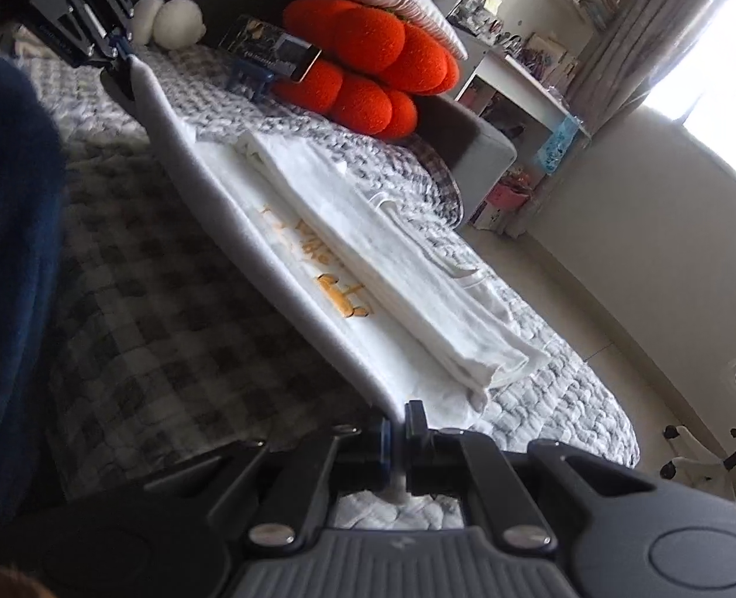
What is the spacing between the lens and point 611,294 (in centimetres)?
199.6

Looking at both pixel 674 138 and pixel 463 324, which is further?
pixel 674 138

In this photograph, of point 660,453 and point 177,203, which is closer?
point 177,203

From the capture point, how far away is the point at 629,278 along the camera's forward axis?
192.3cm

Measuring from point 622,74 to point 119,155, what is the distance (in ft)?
7.41

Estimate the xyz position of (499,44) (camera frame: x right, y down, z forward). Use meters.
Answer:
(0.576, -1.158, 1.661)

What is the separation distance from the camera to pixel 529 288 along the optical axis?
6.270 ft

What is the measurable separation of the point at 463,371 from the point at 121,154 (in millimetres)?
339

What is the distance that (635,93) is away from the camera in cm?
172.7

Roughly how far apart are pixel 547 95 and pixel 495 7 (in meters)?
0.41

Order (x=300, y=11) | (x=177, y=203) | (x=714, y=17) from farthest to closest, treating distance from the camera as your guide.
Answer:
(x=714, y=17) > (x=300, y=11) > (x=177, y=203)

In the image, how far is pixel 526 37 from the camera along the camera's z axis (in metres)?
1.82

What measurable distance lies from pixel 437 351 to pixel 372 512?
0.465 feet

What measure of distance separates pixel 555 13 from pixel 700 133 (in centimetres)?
97.5

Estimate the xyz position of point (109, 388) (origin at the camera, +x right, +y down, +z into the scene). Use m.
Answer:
(-0.130, 0.044, 0.186)

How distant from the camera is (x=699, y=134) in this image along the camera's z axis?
1.61 metres

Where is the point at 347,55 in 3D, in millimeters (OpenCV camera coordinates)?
(-42, -429, 682)

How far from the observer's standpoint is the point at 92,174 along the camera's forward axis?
287mm

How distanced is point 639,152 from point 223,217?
7.623 ft

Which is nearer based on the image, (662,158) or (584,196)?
(662,158)

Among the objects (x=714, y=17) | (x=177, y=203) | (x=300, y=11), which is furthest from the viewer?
(x=714, y=17)

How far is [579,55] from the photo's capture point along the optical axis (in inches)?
73.42

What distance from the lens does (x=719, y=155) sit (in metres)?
1.54
